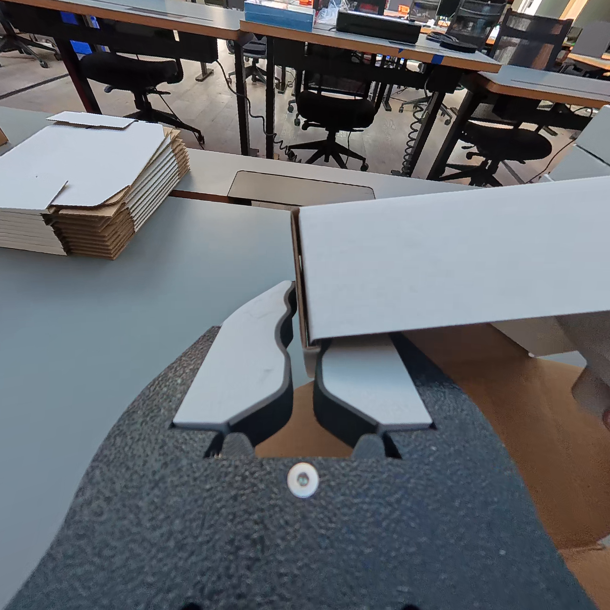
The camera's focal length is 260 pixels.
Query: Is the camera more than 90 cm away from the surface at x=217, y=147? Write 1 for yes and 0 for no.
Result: 1
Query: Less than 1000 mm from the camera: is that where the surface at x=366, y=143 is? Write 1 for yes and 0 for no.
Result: 0
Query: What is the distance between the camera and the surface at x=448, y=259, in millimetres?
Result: 82 mm
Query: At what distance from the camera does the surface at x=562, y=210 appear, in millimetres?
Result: 86 mm
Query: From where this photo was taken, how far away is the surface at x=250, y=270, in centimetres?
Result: 31.9 cm
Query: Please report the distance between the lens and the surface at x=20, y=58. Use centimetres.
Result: 295.0 cm
